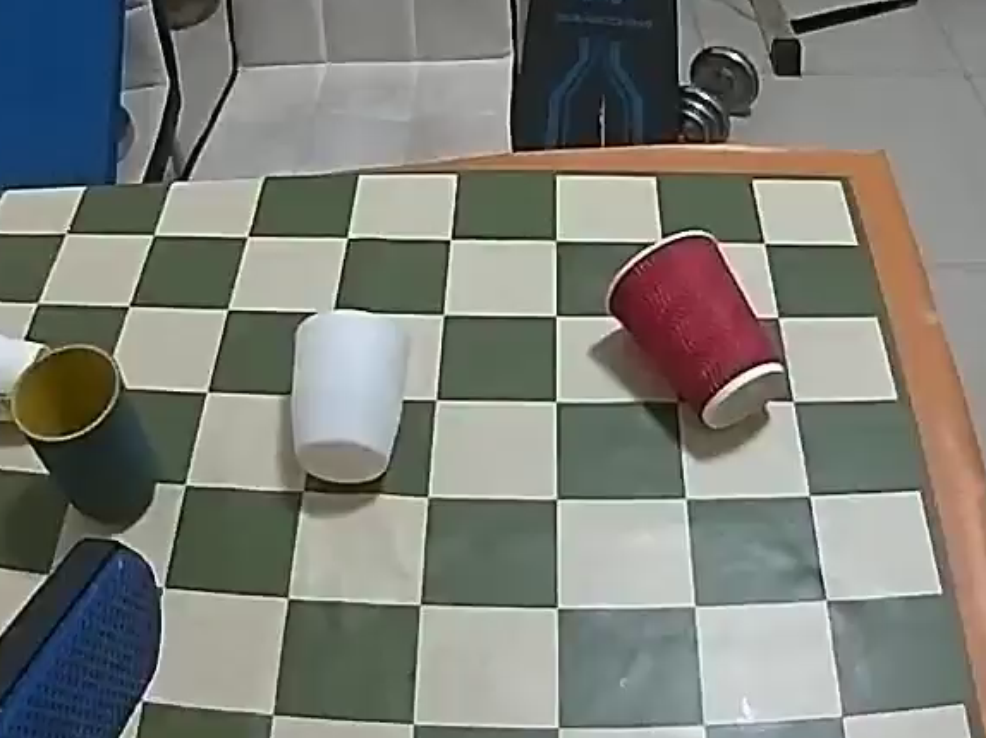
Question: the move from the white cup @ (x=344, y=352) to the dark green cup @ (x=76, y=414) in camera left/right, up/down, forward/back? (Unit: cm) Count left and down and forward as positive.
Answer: 16.3, 3.8, -4.6

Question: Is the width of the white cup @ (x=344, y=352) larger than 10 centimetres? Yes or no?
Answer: No.

